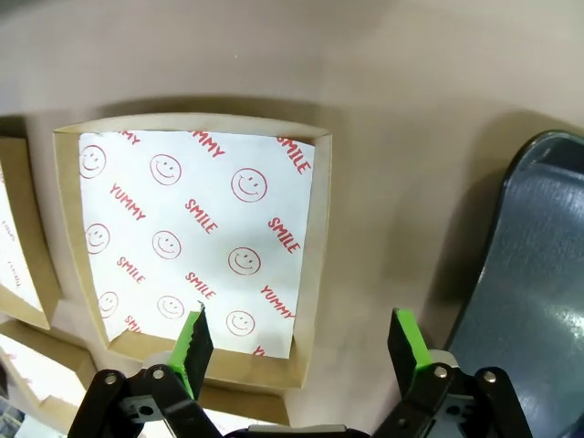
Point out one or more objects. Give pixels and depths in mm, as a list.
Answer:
- paper-lined box (192,247): 176 mm
- bare table (393,182): 150 mm

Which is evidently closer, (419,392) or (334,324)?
(419,392)

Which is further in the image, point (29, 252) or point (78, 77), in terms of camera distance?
point (29, 252)

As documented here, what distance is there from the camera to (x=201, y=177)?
158 millimetres

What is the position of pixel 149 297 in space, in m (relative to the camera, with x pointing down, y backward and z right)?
(0.045, -0.195, -0.092)

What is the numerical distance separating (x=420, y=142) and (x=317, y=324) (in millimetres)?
117

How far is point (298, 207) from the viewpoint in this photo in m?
0.160

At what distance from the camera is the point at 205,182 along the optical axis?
0.159 metres

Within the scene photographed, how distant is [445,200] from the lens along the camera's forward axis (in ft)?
0.495

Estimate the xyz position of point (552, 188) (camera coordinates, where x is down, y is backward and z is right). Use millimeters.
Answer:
(-20, -136, 138)

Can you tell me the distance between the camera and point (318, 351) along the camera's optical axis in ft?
0.658

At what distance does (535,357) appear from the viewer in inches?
7.30

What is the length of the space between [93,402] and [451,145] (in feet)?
0.570

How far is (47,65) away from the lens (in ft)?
0.452

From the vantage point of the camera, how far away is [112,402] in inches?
3.11

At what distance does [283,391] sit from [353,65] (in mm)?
215

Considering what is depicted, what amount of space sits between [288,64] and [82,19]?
0.390 feet

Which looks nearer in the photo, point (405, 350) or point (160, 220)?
point (405, 350)
